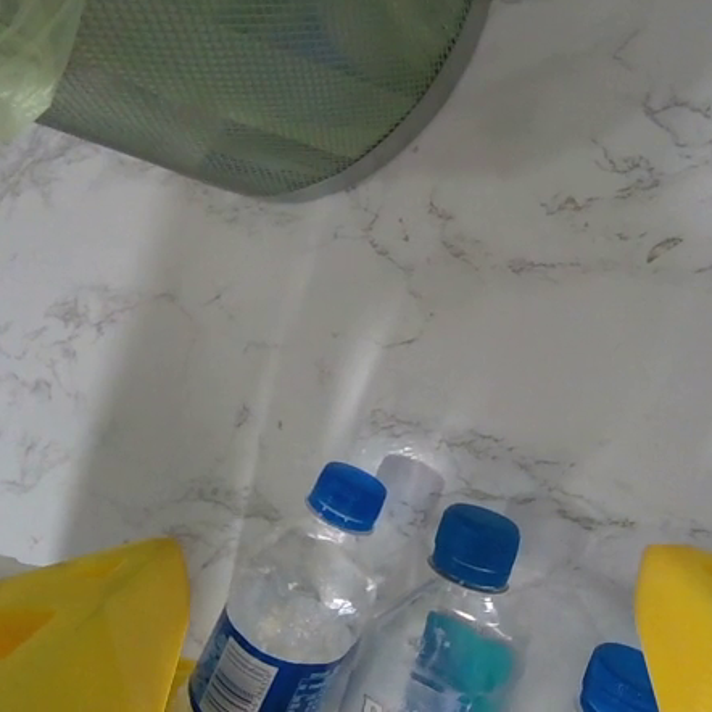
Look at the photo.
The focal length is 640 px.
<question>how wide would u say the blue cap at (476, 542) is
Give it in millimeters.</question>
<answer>29 mm wide.</answer>
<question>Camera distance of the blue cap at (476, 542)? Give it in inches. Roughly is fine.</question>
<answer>It's about 9 in away.</answer>
